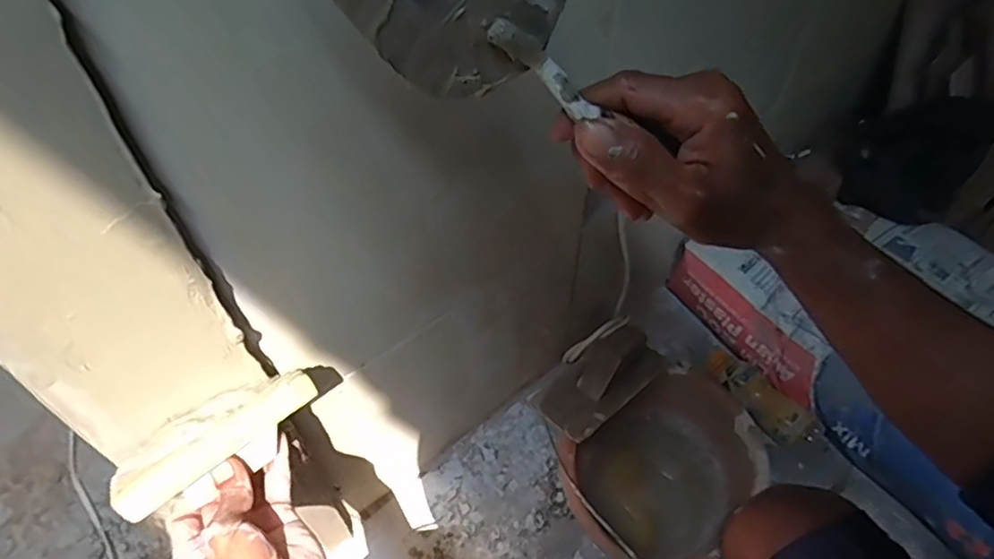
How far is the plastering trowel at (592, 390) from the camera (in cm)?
73.3
